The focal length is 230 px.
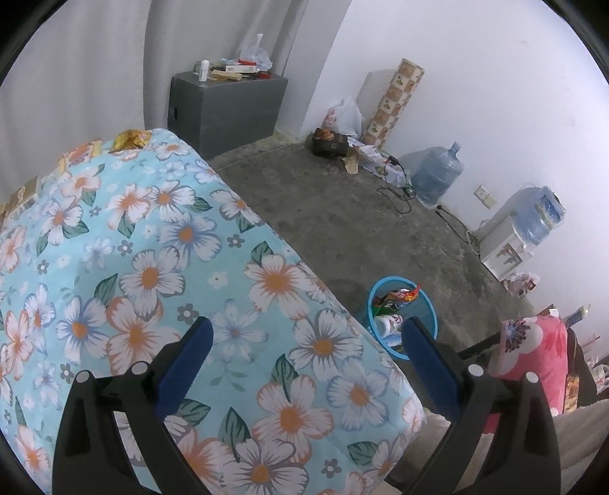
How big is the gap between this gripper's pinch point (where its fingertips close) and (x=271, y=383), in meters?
0.072

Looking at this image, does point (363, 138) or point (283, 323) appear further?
point (363, 138)

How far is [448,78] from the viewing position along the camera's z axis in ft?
3.245

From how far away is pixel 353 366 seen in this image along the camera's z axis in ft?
0.606

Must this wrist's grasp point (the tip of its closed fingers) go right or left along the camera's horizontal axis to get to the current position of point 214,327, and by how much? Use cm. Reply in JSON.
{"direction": "left", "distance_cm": 7.0}

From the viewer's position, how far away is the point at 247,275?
20.7cm

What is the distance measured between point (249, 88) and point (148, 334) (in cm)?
115.6

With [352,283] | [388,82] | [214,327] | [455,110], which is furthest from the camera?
[388,82]

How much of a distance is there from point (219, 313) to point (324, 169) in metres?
1.261

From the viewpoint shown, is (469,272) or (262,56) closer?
(262,56)

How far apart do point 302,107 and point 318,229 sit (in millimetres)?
832

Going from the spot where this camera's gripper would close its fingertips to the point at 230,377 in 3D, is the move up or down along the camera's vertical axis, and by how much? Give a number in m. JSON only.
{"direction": "down", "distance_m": 0.055}

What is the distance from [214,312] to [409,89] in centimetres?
164.3

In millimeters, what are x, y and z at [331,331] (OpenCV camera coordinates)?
(25, 67, 202)

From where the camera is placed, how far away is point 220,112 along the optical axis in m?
0.892

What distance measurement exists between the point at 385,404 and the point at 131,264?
0.263m

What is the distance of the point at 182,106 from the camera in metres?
0.837

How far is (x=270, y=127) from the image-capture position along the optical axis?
127.5 centimetres

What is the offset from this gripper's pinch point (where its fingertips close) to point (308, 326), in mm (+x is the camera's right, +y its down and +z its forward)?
(5, 26, 66)

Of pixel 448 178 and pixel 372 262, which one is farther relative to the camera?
pixel 448 178

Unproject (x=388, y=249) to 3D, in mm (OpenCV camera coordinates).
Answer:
(402, -28, 1077)

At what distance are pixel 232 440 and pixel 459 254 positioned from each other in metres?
1.592

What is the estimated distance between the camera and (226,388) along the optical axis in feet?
0.473

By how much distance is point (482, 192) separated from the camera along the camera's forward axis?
1.293m

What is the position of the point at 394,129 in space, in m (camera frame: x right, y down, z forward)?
(0.661, -0.913, 1.443)

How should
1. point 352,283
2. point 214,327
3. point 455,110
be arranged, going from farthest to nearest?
point 455,110 → point 352,283 → point 214,327

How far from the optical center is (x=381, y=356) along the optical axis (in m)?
0.206
